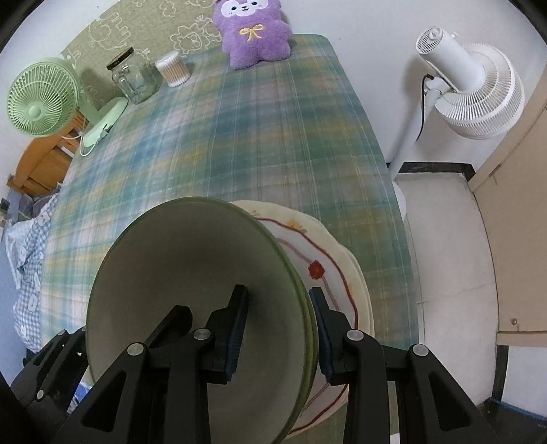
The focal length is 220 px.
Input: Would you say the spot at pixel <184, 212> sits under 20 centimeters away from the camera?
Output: yes
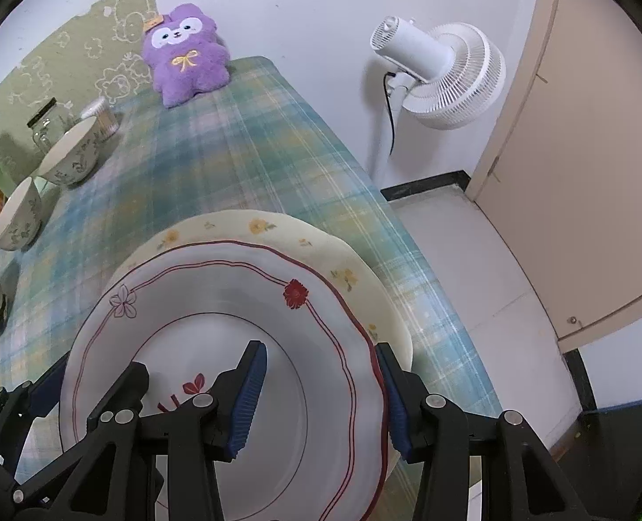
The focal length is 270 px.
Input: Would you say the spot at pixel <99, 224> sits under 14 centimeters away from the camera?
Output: no
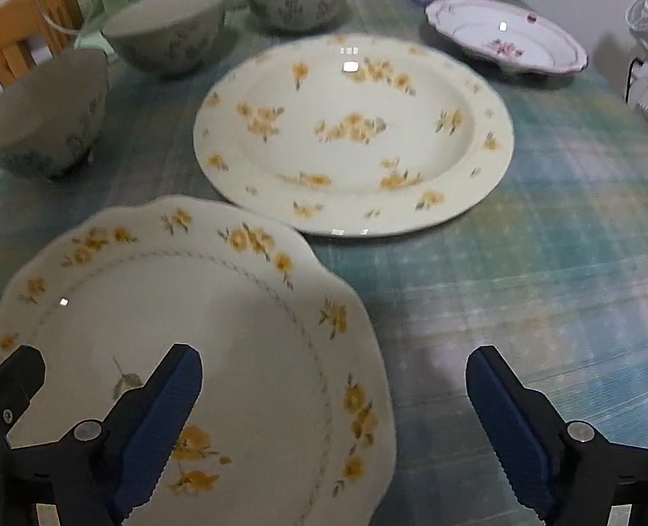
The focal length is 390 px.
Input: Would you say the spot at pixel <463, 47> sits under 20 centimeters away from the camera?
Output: no
